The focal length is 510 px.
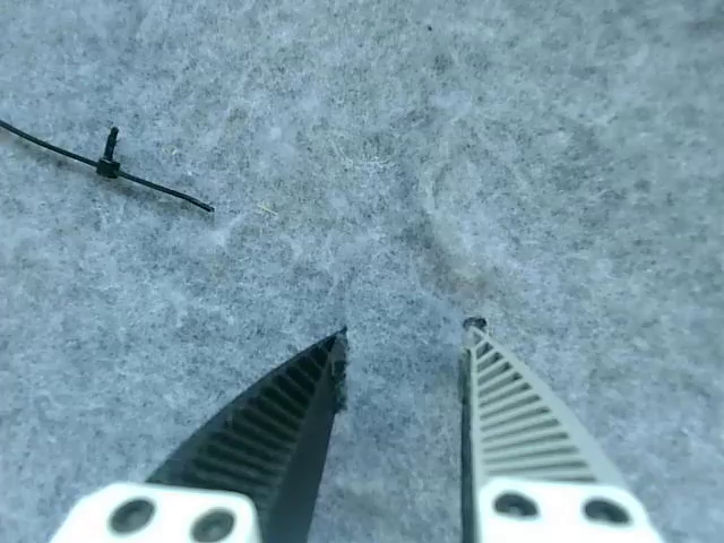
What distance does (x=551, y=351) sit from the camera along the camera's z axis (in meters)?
0.148

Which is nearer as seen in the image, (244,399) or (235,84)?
(244,399)

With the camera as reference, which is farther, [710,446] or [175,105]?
[175,105]

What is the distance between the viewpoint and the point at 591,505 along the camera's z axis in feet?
0.248

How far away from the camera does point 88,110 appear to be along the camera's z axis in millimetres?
170

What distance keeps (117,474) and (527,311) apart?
13.4 cm

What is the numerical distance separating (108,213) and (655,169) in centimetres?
16.7

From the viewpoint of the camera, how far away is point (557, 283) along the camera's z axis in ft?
0.489

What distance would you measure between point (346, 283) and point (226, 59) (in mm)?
82

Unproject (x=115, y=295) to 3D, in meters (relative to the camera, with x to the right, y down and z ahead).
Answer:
(-0.077, 0.008, 0.162)

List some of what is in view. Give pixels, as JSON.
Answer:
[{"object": "black cable tie", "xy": [108, 169]}]

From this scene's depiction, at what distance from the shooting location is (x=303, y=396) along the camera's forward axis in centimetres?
10.9

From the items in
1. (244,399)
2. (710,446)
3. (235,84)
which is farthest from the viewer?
(235,84)

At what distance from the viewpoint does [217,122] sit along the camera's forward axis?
0.163 m

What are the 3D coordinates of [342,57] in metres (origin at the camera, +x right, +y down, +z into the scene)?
(-0.006, -0.066, 0.160)

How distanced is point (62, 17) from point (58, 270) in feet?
0.287

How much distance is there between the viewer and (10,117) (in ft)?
0.569

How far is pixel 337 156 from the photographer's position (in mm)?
157
